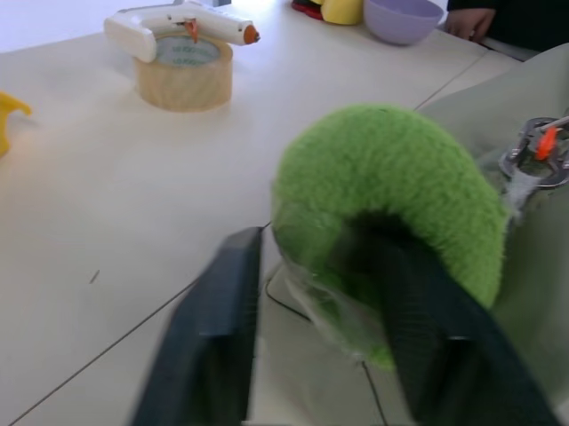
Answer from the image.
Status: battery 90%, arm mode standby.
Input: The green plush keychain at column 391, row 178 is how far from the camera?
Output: 0.084 meters.
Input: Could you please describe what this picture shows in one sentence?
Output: A dark two-fingered gripper is at a fuzzy green object above a pale tabletop, with a roll of tape, a white gun-shaped tool, a purple bowl and a few other items around it.
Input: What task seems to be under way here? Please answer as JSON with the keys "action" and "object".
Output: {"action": "grasping or handling with a gripper", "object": "fuzzy green item"}
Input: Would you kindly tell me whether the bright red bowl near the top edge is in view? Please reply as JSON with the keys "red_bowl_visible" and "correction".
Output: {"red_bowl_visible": false, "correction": "The bowl near the top edge is light purple, not bright red."}
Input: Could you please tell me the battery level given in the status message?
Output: The battery level is 90%.
